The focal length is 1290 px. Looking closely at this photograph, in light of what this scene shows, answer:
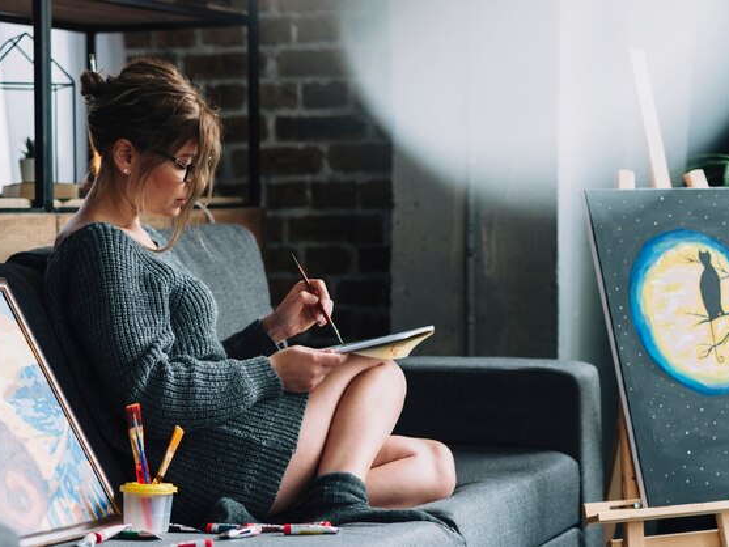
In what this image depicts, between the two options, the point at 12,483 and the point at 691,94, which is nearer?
the point at 12,483

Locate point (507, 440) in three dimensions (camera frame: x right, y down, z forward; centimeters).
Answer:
(31, 37, 285)

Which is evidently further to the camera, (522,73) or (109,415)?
(522,73)

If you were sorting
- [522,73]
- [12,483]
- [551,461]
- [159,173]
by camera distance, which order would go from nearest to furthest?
[12,483]
[159,173]
[551,461]
[522,73]

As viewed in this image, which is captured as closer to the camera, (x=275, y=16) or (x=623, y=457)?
(x=623, y=457)

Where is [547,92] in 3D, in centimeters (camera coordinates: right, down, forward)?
(46, -45, 323)

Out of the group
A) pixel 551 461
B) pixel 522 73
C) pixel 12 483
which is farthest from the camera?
pixel 522 73

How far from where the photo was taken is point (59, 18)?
3.31 metres

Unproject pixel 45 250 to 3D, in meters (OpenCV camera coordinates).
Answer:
(-0.57, -0.04, 2.33)

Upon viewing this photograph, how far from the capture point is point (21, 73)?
11.2 feet

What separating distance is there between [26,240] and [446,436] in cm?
102

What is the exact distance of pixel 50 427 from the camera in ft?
6.40

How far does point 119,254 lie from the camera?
82.4 inches

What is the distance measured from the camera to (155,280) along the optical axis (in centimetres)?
214

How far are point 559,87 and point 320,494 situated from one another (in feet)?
4.86

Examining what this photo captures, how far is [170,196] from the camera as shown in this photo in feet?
7.36

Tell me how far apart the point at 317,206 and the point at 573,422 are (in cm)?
119

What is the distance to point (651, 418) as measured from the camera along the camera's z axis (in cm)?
256

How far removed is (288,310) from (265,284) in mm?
568

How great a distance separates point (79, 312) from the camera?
2.08 meters

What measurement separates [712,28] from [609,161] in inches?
20.0

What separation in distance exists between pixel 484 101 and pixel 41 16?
117 centimetres

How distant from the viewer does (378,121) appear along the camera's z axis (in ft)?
11.8
